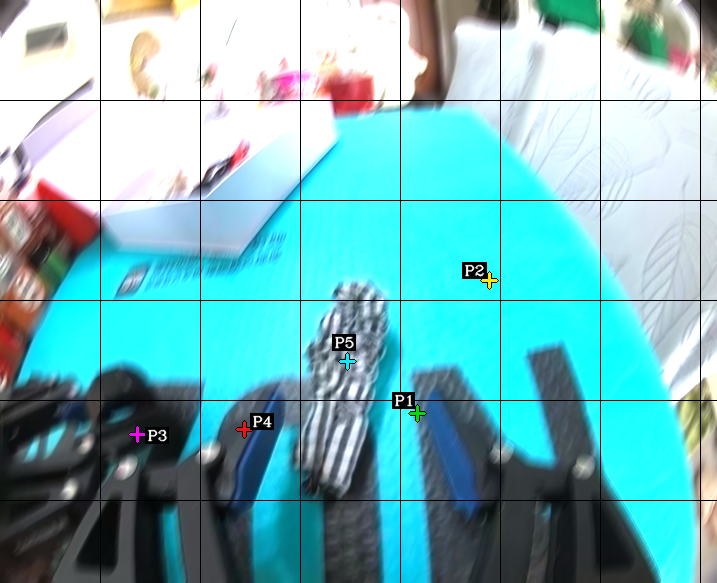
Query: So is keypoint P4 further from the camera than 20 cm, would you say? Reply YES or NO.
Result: NO
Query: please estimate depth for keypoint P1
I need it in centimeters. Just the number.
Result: 13
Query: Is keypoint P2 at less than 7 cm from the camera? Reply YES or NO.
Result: NO
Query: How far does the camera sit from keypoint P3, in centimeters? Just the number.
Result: 10
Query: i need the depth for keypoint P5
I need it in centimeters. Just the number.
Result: 12
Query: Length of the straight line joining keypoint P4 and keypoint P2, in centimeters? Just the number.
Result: 15
